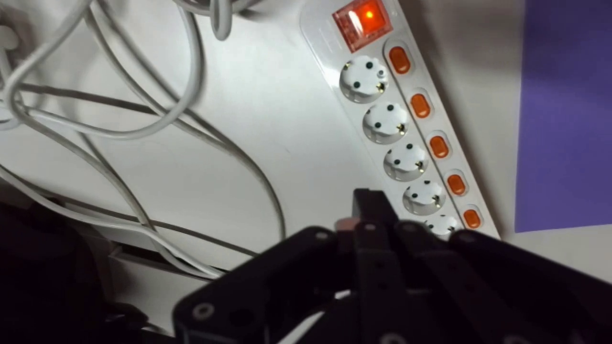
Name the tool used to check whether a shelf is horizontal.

A spirit level

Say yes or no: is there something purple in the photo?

Yes, at the right.

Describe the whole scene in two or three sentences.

A white power strip with round sockets and orange switches lies on a pale surface, with a dark gripper in front of its lower end. Loose light-coloured cables loop across the left side. A flat purple area is at the right edge.

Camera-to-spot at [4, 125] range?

38.2 centimetres.

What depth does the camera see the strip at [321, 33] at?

27.0 centimetres.

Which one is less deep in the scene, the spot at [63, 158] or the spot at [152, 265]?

The spot at [63, 158].

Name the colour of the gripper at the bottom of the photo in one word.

Black

